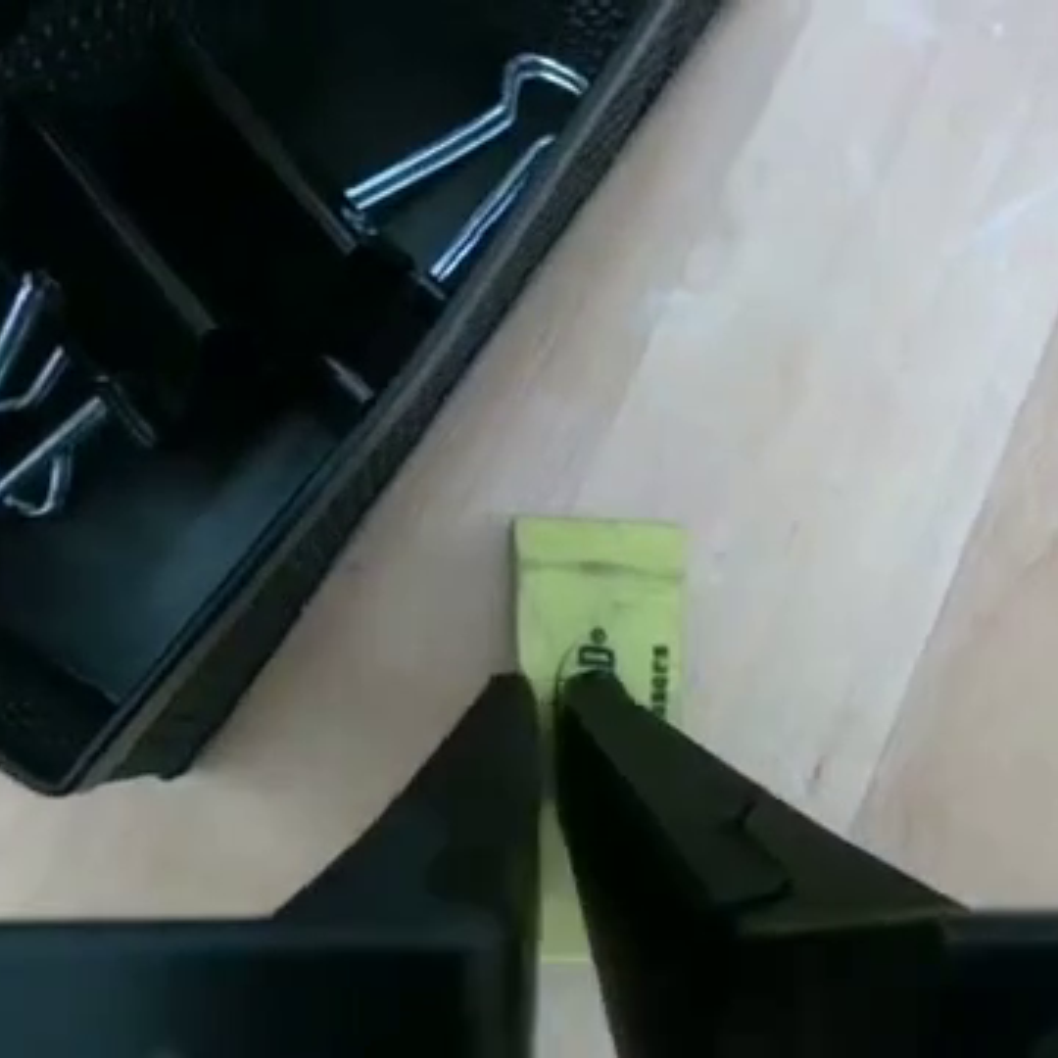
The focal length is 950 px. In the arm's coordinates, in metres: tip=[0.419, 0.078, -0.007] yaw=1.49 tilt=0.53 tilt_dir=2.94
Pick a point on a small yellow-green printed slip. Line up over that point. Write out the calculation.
Small yellow-green printed slip: pixel (601, 601)
Where the gripper would land: (542, 705)
Gap right in the image ≈ 0.004 m
Gap up in the image ≈ 0.010 m
Image right, in the arm's axes = (cos(yaw), sin(yaw)) = (cos(1.49), sin(1.49)) = (0.081, 0.997)
Image up, in the arm's axes = (-sin(yaw), cos(yaw)) = (-0.997, 0.081)
Move = gap right * image right + gap up * image up = 0.004 * (0.081, 0.997) + 0.010 * (-0.997, 0.081) = (-0.010, 0.005) m
Goal = tip + move = (0.419, 0.078) + (-0.010, 0.005) = (0.409, 0.083) m
Length of the move = sqrt((-0.010)^2 + 0.005^2) = 0.011 m
Lined up already (within 0.02 m)? 0.011 < 0.02, so yes
